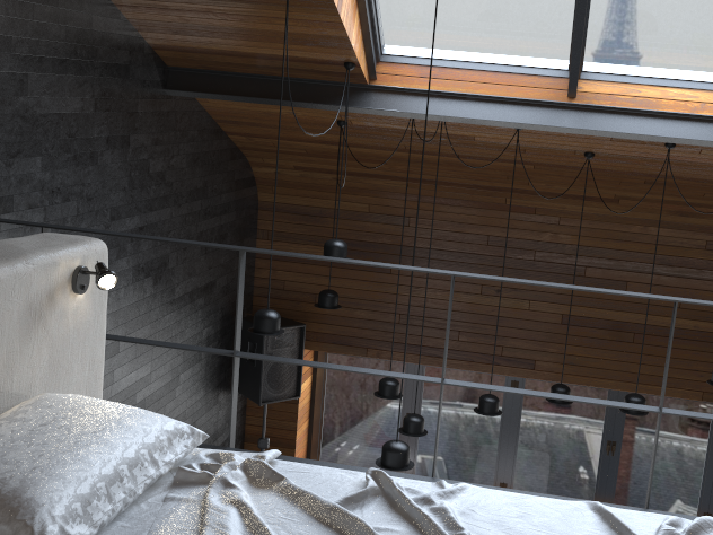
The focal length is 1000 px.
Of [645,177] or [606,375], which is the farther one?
[606,375]

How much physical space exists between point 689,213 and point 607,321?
1.19 metres

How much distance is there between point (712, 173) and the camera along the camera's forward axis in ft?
23.4

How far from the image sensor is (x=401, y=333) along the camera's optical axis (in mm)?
9057

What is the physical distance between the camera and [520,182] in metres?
8.10

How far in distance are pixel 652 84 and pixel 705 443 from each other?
420 centimetres

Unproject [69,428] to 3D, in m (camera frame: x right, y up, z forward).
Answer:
(-0.68, -0.38, 2.40)

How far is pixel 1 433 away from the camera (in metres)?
2.32

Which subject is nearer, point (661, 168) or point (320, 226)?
point (661, 168)

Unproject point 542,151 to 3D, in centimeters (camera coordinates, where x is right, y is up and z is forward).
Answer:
(136, 85, 729)

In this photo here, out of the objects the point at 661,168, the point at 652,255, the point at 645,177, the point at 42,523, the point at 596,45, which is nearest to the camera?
the point at 42,523

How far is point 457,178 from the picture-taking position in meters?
8.27

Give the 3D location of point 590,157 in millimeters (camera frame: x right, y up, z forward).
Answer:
(1685, 792, 7136)

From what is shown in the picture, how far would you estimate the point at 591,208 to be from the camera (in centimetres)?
829

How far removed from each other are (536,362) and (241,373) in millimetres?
2614

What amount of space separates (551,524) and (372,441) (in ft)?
24.4

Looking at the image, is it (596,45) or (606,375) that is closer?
(596,45)

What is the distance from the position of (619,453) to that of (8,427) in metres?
7.75

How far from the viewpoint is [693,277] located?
8412 millimetres

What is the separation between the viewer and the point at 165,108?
6.86 metres

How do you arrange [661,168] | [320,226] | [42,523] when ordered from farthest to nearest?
[320,226], [661,168], [42,523]

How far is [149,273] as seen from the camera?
22.7 feet

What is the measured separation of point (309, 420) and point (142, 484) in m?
7.52
